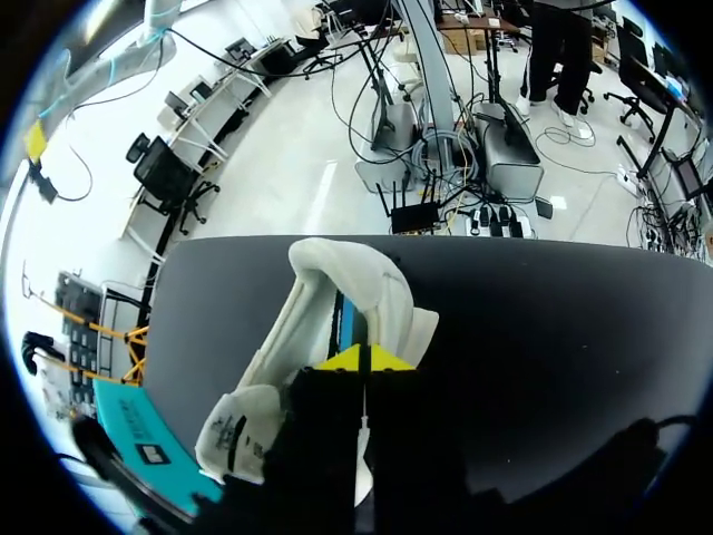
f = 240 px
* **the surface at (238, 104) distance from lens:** 283.8 cm
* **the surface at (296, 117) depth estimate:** 212.6 cm
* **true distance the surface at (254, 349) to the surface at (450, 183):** 94.1 cm
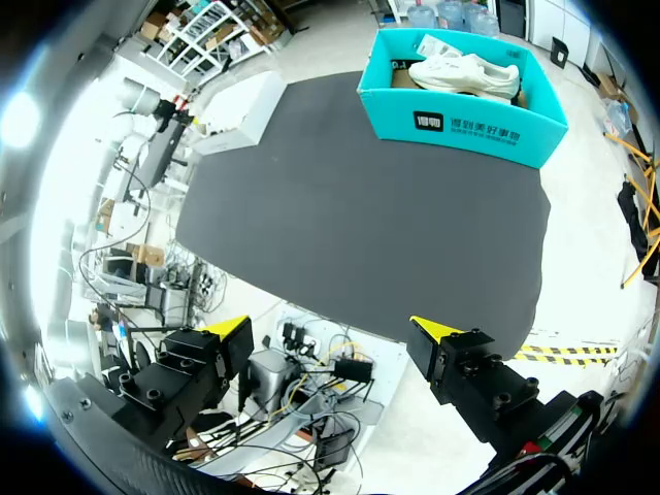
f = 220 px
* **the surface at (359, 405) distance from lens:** 83.0 cm
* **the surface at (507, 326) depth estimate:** 28.7 cm
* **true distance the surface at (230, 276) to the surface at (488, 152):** 179.0 cm
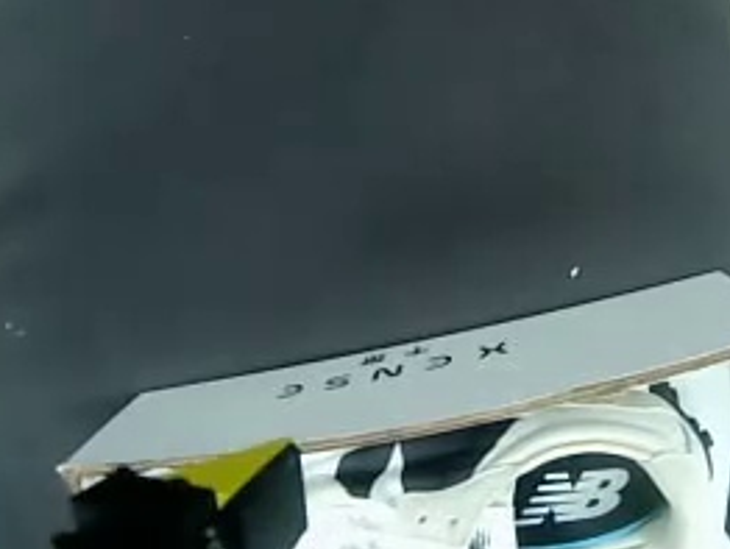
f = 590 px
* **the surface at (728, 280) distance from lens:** 26.8 cm
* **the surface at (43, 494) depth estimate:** 42.6 cm
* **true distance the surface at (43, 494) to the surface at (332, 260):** 34.6 cm
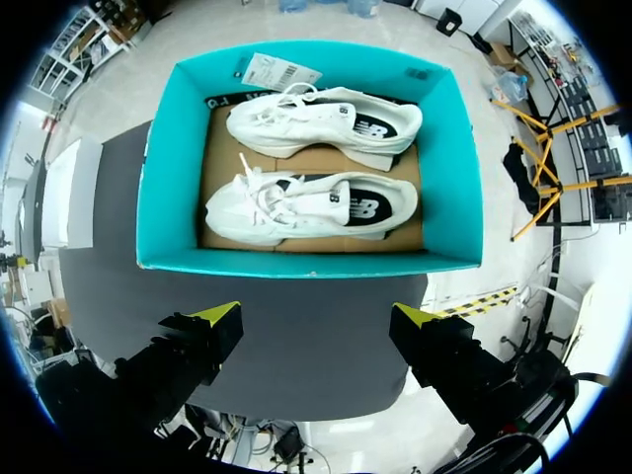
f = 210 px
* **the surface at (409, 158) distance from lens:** 33.3 cm
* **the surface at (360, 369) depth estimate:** 34.7 cm
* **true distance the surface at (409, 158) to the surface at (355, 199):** 14.7 cm
